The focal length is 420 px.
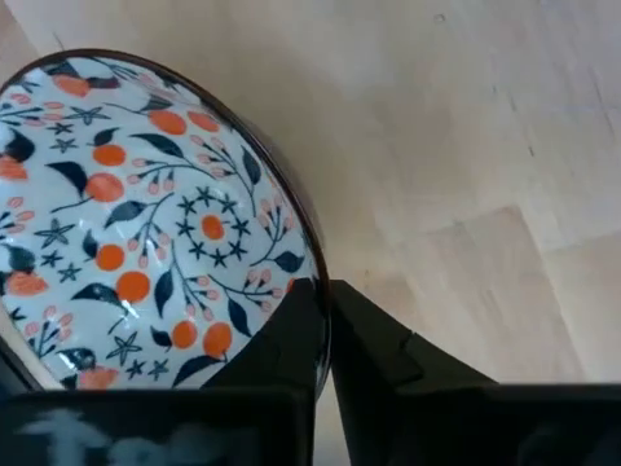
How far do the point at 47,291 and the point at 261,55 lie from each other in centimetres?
11.3

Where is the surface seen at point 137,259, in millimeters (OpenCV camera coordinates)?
(-65, 10, 156)

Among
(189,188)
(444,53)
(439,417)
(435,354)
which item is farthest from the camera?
(189,188)

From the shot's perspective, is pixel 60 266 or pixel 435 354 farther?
pixel 60 266

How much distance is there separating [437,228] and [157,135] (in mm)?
97

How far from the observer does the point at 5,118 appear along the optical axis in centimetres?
12.2

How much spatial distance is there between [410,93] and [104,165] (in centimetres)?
10.3

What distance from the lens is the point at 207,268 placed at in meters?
0.151

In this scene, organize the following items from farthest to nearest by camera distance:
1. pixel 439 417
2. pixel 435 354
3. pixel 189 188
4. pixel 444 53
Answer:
pixel 189 188 → pixel 444 53 → pixel 435 354 → pixel 439 417

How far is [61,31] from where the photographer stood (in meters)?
0.145

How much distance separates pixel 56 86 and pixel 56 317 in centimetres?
8.2

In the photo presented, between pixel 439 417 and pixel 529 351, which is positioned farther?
pixel 529 351

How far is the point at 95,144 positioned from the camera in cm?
13.4

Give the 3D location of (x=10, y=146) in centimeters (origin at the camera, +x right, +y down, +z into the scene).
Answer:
(-9.5, -2.7, 12.8)

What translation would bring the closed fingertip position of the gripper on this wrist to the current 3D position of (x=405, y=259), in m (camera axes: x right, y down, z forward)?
(0.028, -0.009, 0.042)

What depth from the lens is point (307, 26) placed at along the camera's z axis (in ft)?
0.414

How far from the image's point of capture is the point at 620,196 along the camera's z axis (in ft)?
0.415

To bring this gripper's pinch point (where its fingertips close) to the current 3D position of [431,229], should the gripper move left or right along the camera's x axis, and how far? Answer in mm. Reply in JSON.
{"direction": "right", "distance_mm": 35}

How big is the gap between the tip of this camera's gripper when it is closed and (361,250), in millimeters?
48

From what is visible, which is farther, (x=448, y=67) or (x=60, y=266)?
(x=60, y=266)

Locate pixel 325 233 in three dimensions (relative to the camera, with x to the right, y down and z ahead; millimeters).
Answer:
(5, 0, 155)

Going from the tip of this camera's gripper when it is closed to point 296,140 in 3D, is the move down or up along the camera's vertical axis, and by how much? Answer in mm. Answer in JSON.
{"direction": "up", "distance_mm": 49}

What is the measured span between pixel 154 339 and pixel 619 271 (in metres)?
0.159

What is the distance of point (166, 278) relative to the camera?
15.7cm

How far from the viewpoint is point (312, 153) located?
0.469ft

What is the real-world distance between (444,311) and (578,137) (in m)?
0.071

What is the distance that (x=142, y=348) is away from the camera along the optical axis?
0.153m
